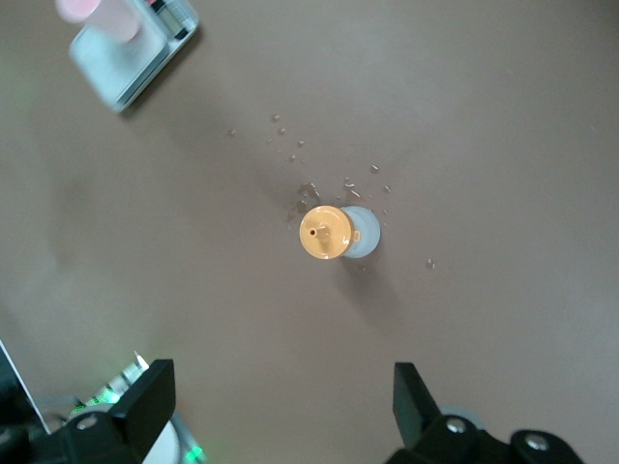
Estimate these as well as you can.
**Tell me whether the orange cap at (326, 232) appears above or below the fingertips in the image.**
above

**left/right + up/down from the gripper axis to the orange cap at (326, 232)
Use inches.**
right by 1.0, then up by 1.5

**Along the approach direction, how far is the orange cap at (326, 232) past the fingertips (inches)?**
7.8

